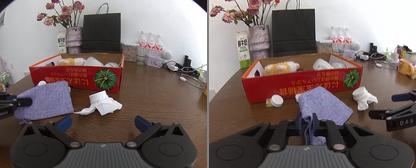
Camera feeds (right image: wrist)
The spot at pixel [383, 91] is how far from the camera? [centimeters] 31.3cm
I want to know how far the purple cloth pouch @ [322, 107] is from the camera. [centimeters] 20.6cm
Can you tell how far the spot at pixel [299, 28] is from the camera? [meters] 0.578m
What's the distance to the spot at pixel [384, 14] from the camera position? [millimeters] 772mm
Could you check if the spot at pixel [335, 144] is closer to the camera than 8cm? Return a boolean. true
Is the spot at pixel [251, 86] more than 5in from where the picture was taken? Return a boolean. true
